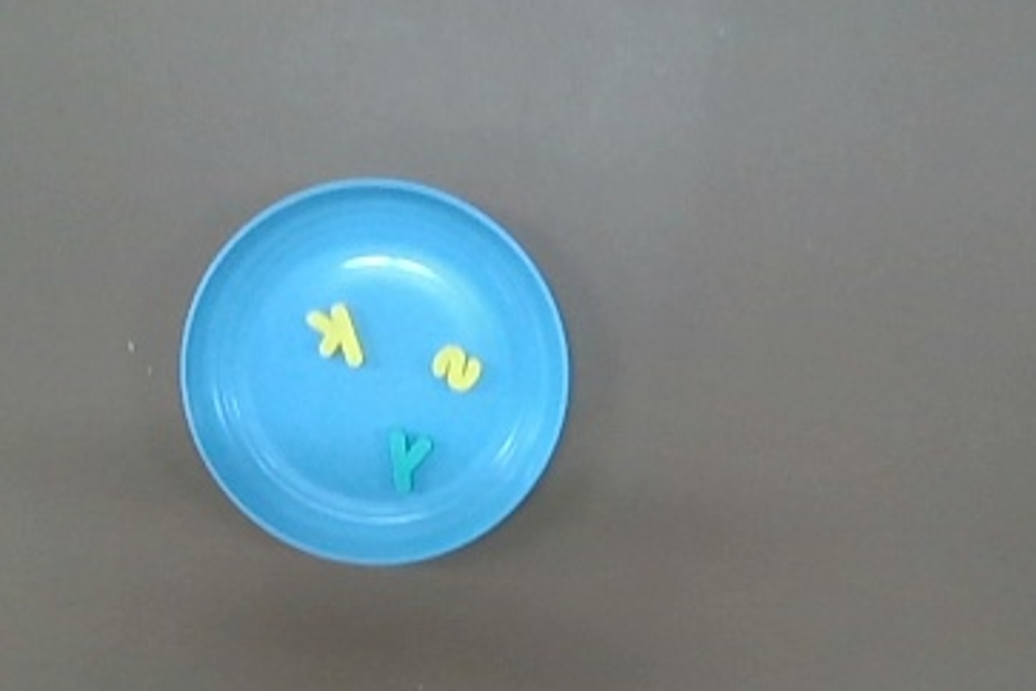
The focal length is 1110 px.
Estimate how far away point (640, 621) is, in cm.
61.7
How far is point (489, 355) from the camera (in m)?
0.58
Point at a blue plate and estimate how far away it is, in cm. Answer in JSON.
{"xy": [375, 352], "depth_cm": 58.4}
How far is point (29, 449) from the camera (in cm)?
60.3
